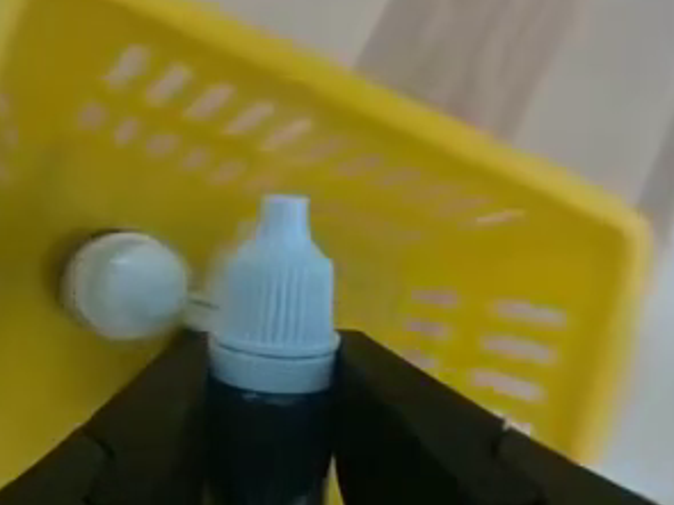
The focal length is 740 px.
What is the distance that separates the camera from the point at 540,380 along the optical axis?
0.475 ft

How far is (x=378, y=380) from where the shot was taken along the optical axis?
0.09m

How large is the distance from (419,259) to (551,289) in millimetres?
36

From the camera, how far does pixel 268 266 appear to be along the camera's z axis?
94 mm

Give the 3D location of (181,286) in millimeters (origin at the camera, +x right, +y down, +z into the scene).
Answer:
(-28, 6, 132)

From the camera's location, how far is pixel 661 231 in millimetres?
231

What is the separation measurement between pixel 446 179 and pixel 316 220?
0.04 metres

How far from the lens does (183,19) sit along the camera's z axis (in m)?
0.10

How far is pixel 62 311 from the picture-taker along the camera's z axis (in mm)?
146

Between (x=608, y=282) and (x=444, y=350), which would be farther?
(x=444, y=350)

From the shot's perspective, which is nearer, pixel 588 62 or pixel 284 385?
pixel 284 385

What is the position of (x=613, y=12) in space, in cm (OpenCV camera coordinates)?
(7.6, -6.7, 22.1)

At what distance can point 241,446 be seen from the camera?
92mm

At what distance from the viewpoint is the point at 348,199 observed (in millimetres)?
156

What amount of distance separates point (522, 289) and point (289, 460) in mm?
77

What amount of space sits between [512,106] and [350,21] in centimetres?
5.2

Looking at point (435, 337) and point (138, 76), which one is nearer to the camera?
point (138, 76)
